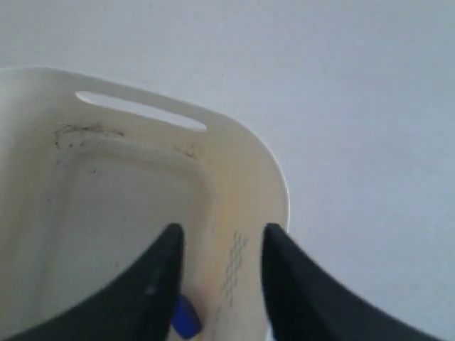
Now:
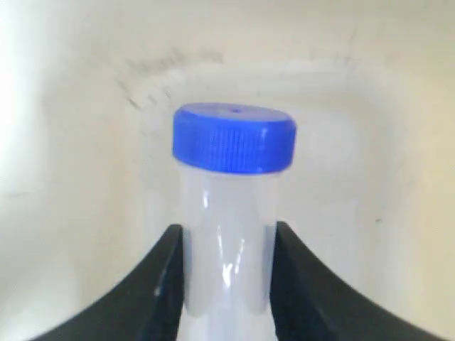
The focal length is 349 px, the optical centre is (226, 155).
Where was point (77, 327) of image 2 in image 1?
on the gripper
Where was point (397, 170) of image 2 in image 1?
[218, 187]
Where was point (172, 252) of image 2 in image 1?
on the gripper
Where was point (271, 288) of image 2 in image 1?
on the gripper
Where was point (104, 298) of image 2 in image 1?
on the gripper
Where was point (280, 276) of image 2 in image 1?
on the gripper
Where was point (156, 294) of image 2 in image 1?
on the gripper
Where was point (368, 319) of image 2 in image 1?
on the gripper
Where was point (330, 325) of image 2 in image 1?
on the gripper
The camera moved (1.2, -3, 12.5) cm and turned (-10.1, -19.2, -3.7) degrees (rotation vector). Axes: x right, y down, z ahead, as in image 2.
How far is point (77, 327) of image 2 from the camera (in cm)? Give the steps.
In image 1: it moves with the camera, so can't triangulate
Estimated depth: about 6.1 cm
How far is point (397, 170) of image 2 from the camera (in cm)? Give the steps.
In image 1: (218, 187)
Lens distortion: small
Corrected for the turn = (218, 187) rotated by (10.1, 19.2, 3.7) degrees = (339, 128)
Disparity in x = 339 - 397 = -58 px
Pixels from centre = 339 - 226 = 113 px
Depth = (focal length * move right - pixels from centre * move ahead) / disparity = (349 * 1.2 - 113 * 12.5) / (-58) = (418.8 - 1412.5) / (-58) = -993.7 / (-58) = 17.1 cm
